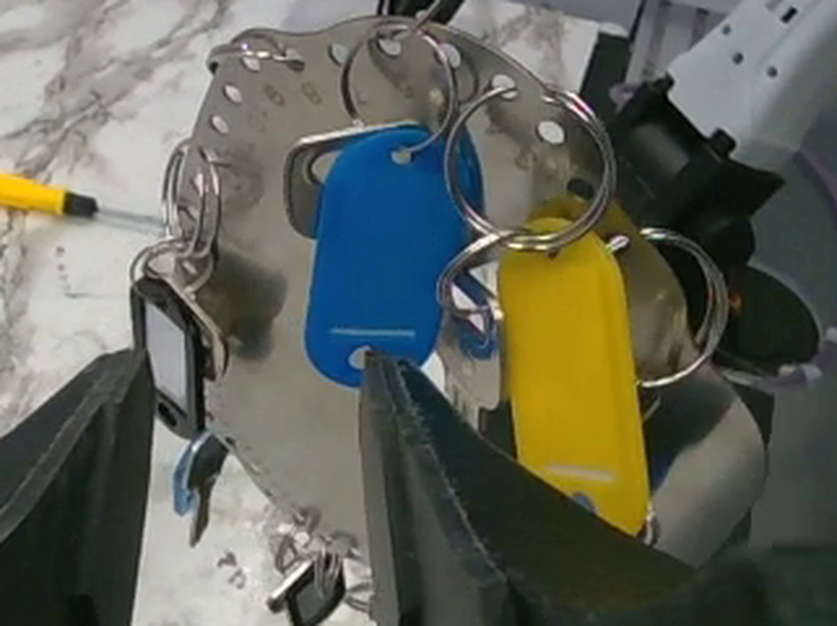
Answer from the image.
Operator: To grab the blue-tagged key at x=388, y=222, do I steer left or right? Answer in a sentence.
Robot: The blue-tagged key at x=388, y=222 lies to the gripper's right.
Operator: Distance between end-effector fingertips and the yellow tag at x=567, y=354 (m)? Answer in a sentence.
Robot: The straight-line distance between the gripper tips and the yellow tag at x=567, y=354 is 0.045m.
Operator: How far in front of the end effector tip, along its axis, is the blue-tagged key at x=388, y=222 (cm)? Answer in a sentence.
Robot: The axial distance from the jaws to the blue-tagged key at x=388, y=222 is 2.2cm.
